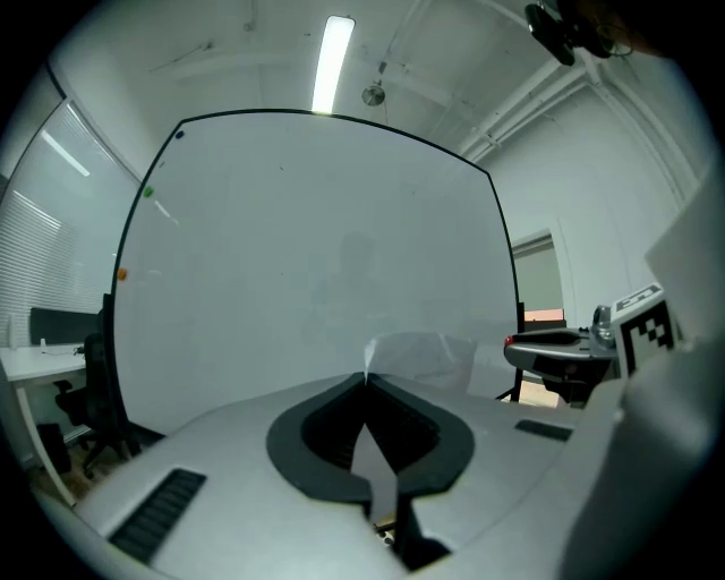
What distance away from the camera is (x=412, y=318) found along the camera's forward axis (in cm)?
35.9

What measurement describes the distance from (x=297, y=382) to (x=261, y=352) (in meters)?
0.085

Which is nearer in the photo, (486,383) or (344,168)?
(344,168)

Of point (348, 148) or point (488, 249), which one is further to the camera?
point (488, 249)

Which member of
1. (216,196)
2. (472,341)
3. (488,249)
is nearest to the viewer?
(216,196)

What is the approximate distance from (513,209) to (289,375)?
2229 millimetres

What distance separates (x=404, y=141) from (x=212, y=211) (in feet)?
1.885

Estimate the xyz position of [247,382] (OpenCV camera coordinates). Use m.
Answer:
(-0.212, 0.171, 0.257)

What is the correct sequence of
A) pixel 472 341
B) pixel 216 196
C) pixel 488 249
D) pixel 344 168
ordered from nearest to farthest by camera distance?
pixel 216 196
pixel 344 168
pixel 472 341
pixel 488 249

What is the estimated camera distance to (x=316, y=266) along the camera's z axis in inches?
12.46

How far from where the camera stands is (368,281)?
1.121ft

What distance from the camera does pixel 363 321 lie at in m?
0.328

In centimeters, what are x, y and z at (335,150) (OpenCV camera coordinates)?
(-6.9, -35.8, 36.3)

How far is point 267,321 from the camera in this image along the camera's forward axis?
0.281 meters

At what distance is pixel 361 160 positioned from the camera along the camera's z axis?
380 millimetres

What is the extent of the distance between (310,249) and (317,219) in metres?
0.069

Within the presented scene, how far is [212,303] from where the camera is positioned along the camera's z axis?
10.02 inches

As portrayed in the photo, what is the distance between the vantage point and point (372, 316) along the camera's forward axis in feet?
1.097

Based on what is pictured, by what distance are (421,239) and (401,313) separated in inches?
7.37

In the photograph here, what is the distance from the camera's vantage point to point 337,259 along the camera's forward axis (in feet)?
1.079

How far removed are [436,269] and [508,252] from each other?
1.253ft

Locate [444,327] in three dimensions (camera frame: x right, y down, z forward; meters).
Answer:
(0.195, 0.092, 0.381)

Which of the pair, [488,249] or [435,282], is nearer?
[435,282]
